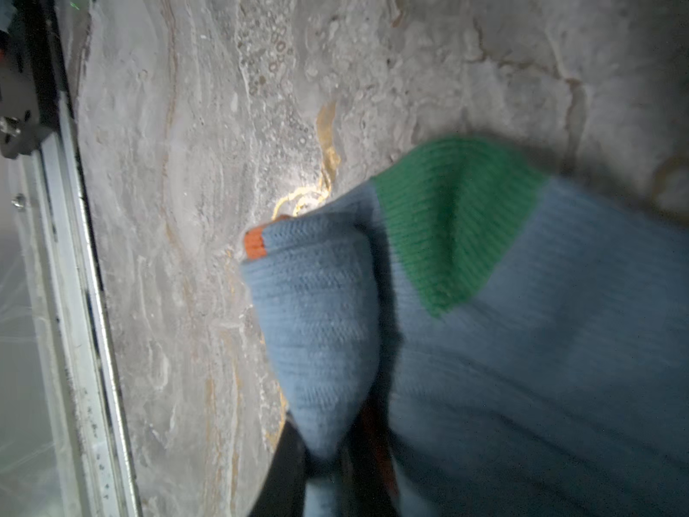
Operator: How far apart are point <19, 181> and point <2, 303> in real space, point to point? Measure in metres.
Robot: 0.103 m
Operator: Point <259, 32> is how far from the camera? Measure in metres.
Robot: 0.111 m
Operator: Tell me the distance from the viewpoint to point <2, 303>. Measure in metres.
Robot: 0.221 m
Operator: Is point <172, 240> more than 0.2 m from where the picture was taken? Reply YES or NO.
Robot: NO
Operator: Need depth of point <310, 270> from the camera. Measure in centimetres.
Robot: 7.6 cm
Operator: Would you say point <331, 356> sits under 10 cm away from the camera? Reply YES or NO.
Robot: YES
